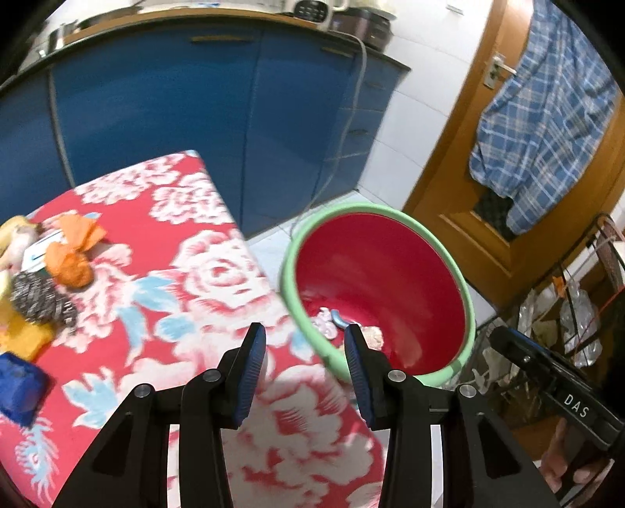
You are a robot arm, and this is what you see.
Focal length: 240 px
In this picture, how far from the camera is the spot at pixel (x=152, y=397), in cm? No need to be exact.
6 cm

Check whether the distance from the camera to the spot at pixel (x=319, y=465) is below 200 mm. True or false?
True

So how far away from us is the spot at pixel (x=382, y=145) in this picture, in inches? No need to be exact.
43 in

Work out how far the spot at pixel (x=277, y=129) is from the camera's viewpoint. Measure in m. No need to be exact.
0.64 m

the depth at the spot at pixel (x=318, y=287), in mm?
436 mm

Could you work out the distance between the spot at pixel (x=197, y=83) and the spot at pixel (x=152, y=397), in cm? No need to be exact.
57 cm

